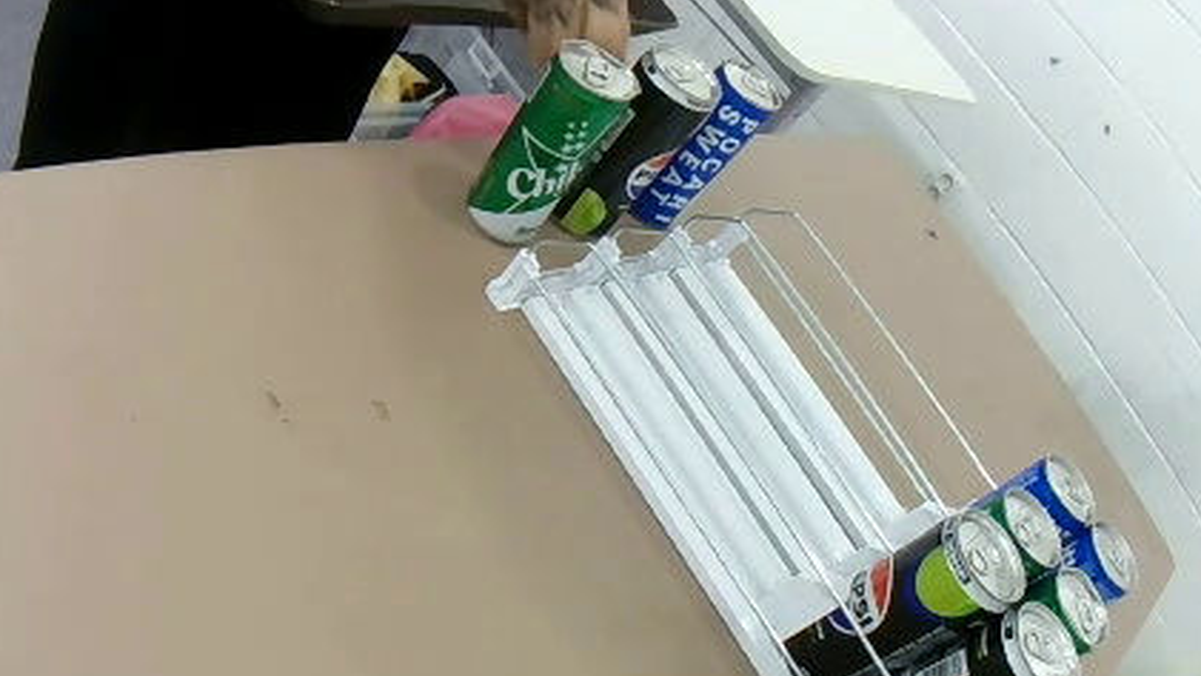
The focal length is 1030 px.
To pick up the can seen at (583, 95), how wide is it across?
I'd say 4.7 centimetres.

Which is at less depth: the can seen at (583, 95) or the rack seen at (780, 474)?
The can is in front.

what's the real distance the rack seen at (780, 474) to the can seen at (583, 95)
Estimated: 27.1 centimetres.

